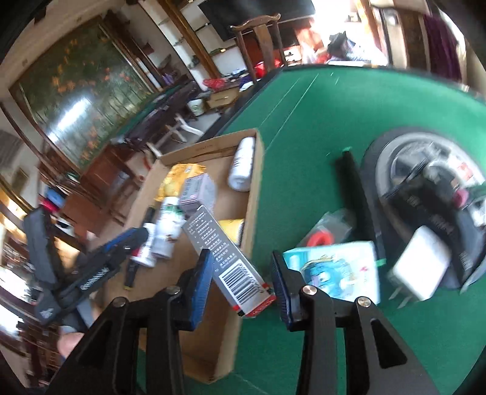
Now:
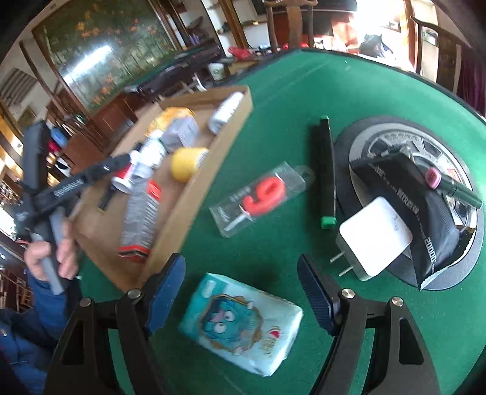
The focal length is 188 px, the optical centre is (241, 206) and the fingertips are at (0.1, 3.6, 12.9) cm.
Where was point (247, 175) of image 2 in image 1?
[286, 232]
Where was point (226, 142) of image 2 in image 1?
[254, 198]
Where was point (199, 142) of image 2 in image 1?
[220, 201]
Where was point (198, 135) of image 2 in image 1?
[217, 193]
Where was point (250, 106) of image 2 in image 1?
[262, 150]
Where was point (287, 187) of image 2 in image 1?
[335, 239]
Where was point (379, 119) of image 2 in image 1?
[391, 135]
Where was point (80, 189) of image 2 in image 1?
[106, 277]
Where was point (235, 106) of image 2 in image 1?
[251, 155]
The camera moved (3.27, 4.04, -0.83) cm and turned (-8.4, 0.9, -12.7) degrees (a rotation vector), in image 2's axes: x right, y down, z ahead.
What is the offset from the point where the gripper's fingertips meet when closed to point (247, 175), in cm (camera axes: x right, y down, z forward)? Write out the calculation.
Same point in image 1: (286, 232)
Lens distortion: small
Without the rotation = (286, 232) rotated by (8.4, -0.9, 12.7) degrees = (279, 213)
Shift in y = 213 − 175 = 38 px
Pixels from centre = 213 − 206 = 7 px
Depth = (focal length × move down − pixels from centre × move ahead) ÷ shift = (188 × 4.04 − 7 × (-0.83)) ÷ 38 = (759.52 − (-5.81)) ÷ 38 = 765.33 ÷ 38 = 20.1 cm
Right of the camera = (x − centre x) × depth ÷ focal length = (247 − 241) × 20.1 ÷ 188 = 0.6 cm
Down from the camera = (y − centre y) × depth ÷ focal length = (175 − 206) × 20.1 ÷ 188 = -3.3 cm
Offset = (right, down, depth) − fingertips = (0.6, -3.3, 20.1) − (0.1, 3.6, 12.9) = (0.5, -6.9, 7.2) cm
If I closed now, would that point be between the fingertips? no
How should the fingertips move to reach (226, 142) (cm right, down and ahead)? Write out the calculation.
Same point in image 1: (254, 198)
Lens distortion: too large to triangulate
Depth by eye ≈ 20.1 cm
Right of the camera ≈ -1.6 cm
Down from the camera ≈ -7.2 cm
Offset = (right, down, depth) − fingertips = (-1.6, -7.2, 20.1) − (0.1, 3.6, 12.9) = (-1.7, -10.8, 7.2) cm
If I closed now, would that point be between the fingertips? no
